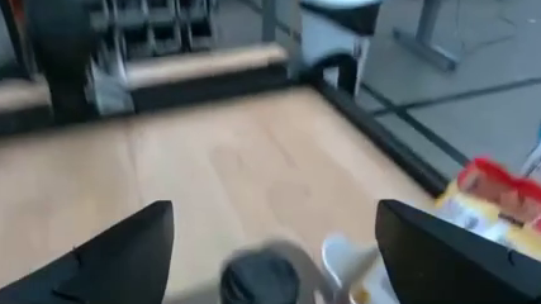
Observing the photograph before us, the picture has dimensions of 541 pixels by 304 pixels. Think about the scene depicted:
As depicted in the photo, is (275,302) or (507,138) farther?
(507,138)

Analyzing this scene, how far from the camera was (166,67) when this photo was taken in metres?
0.705

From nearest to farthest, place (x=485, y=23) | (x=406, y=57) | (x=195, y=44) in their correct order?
(x=195, y=44), (x=406, y=57), (x=485, y=23)

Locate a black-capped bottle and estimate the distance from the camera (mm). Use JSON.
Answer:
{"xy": [259, 286], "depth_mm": 223}

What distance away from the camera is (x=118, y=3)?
196.2 cm

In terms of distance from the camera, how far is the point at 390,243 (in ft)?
0.332

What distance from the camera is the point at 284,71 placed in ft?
2.237

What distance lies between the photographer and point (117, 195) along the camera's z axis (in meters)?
0.448

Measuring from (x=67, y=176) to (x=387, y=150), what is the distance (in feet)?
1.286

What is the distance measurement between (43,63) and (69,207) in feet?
0.635

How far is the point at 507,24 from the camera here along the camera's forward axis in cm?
361.2

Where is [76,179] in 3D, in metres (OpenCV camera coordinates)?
(-0.231, 0.033, 0.468)

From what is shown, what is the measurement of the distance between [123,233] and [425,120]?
94.15 inches

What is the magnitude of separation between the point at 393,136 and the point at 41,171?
0.442 m

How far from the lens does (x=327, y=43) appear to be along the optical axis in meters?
2.175

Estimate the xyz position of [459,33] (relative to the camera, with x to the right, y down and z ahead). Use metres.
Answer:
(1.516, -0.961, 3.436)

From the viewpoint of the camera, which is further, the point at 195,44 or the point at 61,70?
the point at 195,44

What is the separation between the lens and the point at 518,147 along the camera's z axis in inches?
83.45
